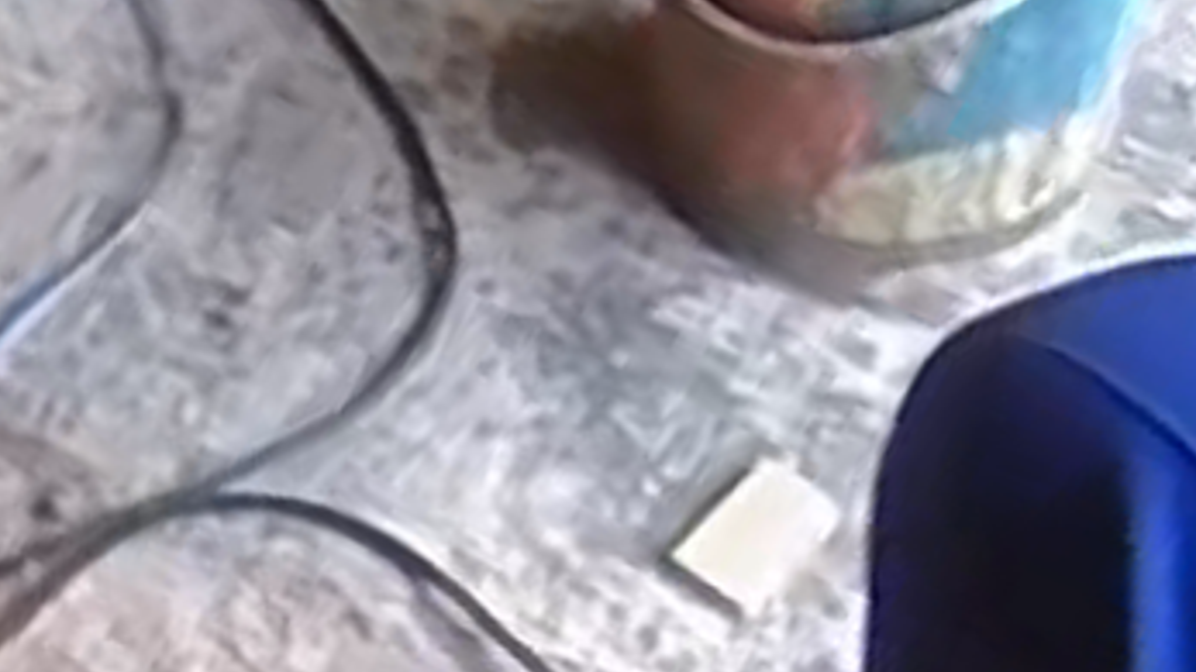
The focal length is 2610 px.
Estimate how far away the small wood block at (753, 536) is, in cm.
90.5
